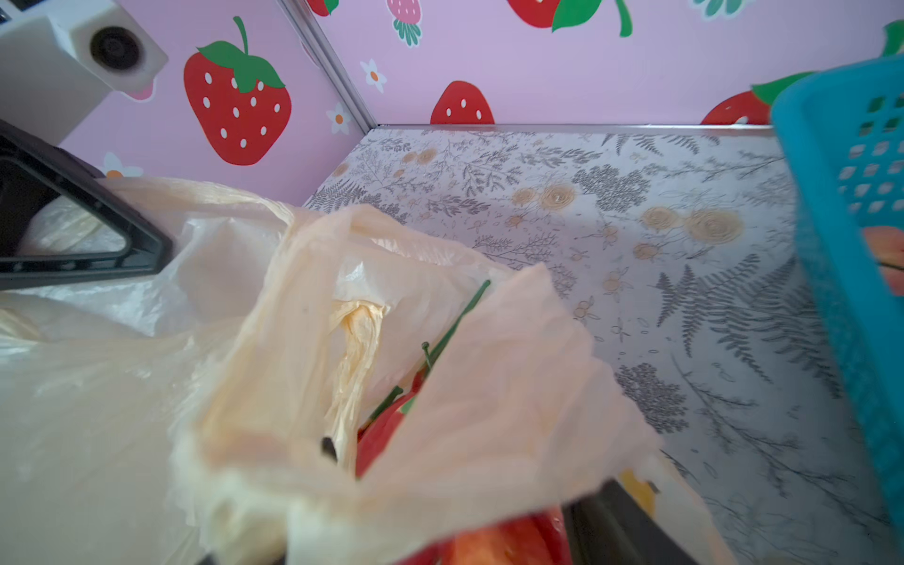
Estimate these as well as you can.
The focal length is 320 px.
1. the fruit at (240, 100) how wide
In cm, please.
16.3
